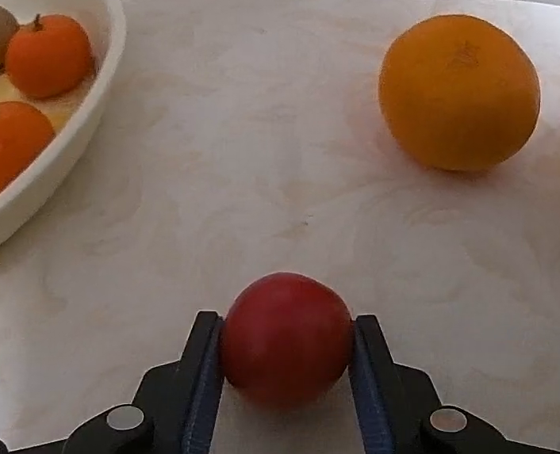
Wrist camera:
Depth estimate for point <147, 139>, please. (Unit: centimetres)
18.2
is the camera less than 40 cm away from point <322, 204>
Yes
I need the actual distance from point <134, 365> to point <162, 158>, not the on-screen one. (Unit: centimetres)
7.8
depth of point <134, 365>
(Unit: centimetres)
13.3
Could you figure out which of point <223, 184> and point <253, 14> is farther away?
point <253, 14>
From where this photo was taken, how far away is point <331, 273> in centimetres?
14.7
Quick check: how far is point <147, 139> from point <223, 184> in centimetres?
3.9
